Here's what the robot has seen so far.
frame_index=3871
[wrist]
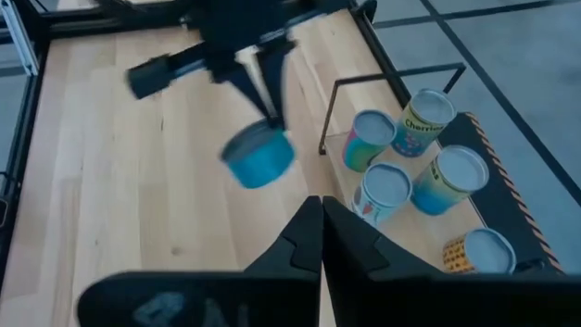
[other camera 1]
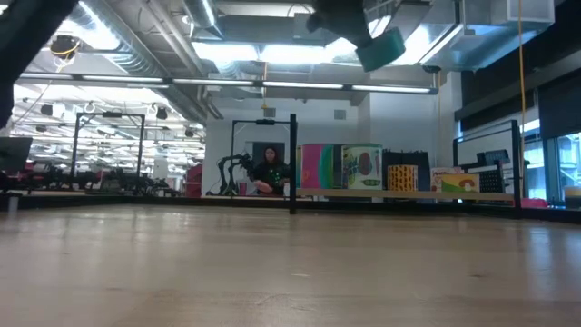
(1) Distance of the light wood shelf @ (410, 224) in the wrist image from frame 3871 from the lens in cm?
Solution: 45.8
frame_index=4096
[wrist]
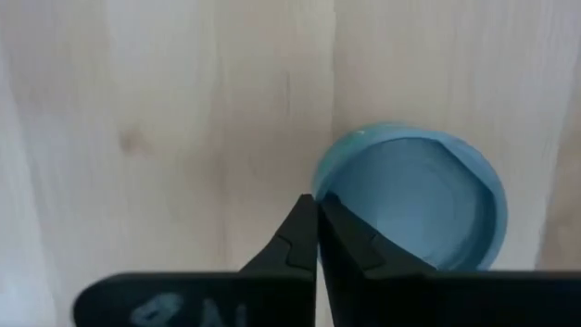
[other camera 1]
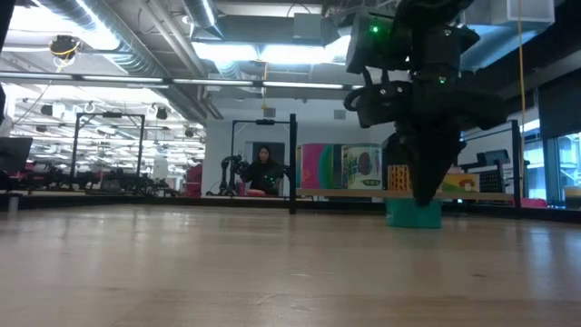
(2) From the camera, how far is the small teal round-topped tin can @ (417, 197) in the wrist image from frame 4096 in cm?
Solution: 12.4
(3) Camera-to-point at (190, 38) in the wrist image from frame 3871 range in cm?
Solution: 69.5
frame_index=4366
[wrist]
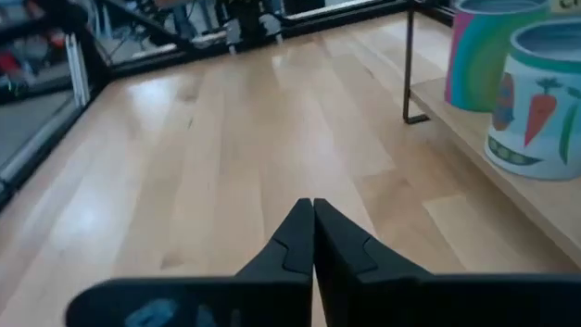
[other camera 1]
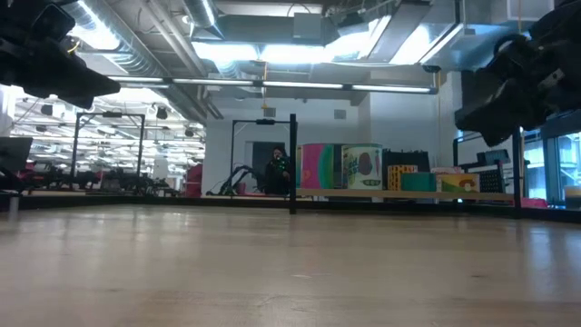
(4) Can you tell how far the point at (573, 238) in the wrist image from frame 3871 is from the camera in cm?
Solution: 139.2
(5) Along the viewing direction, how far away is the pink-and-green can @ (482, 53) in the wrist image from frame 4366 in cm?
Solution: 24.2
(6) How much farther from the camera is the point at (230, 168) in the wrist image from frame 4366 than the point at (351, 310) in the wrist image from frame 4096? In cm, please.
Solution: 27.9
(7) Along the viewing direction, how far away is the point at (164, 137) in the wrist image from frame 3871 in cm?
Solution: 56.1
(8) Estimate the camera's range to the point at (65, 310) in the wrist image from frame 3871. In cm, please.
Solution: 41.4
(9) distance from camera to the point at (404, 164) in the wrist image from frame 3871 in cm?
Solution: 50.8
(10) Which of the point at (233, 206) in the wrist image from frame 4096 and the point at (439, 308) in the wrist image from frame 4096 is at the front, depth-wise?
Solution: point at (439, 308) in the wrist image from frame 4096
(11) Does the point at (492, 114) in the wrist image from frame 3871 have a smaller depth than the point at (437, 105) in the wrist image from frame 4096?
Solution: No
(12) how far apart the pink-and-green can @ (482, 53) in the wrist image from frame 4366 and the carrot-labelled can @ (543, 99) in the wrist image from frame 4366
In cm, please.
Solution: 8.8
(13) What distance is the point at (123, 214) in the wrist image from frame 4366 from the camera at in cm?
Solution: 32.5
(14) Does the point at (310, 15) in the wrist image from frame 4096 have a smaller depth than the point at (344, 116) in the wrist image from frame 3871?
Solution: Yes
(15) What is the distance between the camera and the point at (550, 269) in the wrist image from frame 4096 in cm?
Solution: 13.0
